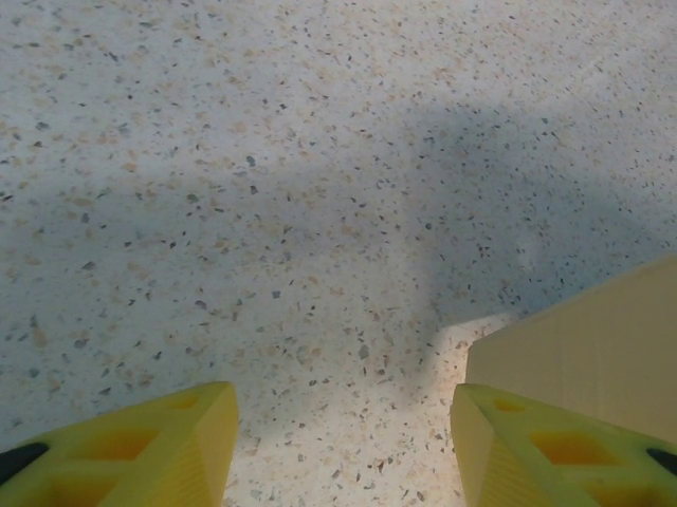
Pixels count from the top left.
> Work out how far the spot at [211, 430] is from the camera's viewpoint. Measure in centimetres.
7.8 cm
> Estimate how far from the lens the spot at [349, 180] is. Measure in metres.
0.171 m
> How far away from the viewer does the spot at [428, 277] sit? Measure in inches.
6.8 in
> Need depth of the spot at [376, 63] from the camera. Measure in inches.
7.7 in
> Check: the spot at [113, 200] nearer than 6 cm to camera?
no
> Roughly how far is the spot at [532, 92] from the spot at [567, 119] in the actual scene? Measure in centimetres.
2.7 cm
